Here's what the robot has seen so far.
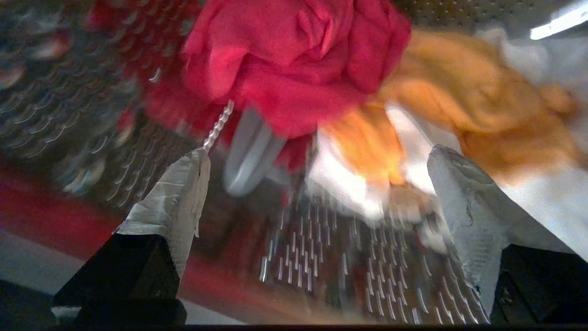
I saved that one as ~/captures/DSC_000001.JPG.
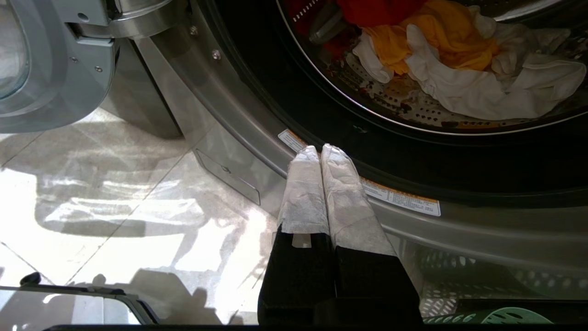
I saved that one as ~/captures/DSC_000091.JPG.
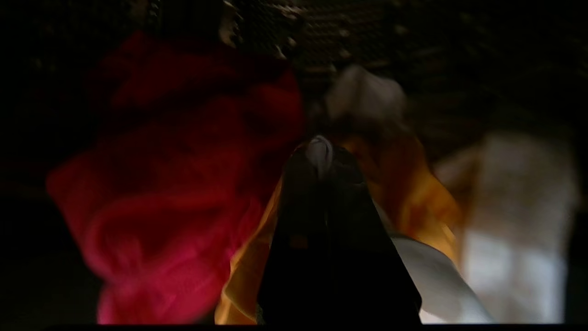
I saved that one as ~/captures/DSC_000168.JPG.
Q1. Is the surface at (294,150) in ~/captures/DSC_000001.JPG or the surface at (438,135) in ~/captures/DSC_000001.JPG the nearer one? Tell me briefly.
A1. The surface at (438,135) in ~/captures/DSC_000001.JPG is closer to the camera.

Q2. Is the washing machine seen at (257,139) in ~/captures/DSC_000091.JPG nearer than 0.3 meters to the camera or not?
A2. No

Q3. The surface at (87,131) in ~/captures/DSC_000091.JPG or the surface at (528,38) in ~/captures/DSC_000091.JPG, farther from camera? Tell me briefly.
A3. I'd go with the surface at (87,131) in ~/captures/DSC_000091.JPG.

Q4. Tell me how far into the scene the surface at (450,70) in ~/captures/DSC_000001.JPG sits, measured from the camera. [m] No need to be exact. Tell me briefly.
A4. 0.30 meters, roughly.

